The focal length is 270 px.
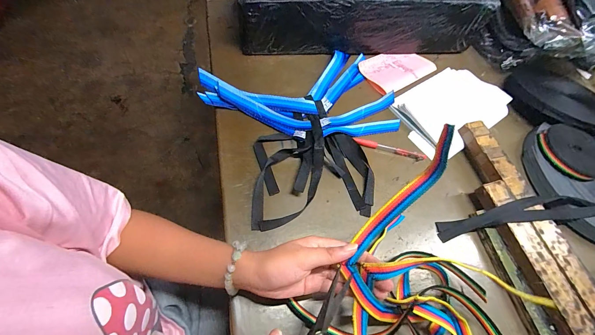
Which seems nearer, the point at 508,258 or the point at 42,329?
the point at 42,329

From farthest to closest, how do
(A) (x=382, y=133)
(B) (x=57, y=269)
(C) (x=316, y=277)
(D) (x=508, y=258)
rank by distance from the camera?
(A) (x=382, y=133) > (D) (x=508, y=258) > (C) (x=316, y=277) > (B) (x=57, y=269)

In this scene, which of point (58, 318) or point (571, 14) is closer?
point (58, 318)

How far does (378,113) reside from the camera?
52.0 centimetres

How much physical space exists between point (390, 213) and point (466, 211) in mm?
258

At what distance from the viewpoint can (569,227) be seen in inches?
17.69

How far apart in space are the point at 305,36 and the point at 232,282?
18.10 inches

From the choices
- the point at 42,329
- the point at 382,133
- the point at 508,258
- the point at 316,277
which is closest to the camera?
the point at 42,329

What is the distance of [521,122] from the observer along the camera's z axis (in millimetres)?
551

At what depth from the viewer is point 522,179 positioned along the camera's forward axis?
43.5 centimetres

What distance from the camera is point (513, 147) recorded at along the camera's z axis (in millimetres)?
525

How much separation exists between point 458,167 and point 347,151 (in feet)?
0.661

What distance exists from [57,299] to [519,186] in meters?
0.579

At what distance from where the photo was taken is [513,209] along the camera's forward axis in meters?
0.404

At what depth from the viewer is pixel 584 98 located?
1.839 ft

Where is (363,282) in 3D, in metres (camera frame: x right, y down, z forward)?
(0.071, 0.124, 0.292)

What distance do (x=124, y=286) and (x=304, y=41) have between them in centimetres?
49.8

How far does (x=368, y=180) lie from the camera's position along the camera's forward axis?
0.442 metres

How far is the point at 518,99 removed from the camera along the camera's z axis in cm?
54.8

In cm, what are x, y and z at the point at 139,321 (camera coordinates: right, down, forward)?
(-16.6, 16.2, 28.4)

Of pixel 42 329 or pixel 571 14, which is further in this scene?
pixel 571 14

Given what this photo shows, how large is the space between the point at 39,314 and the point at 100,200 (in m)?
0.145

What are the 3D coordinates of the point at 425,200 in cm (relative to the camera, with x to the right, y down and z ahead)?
(21.1, 5.5, 44.5)
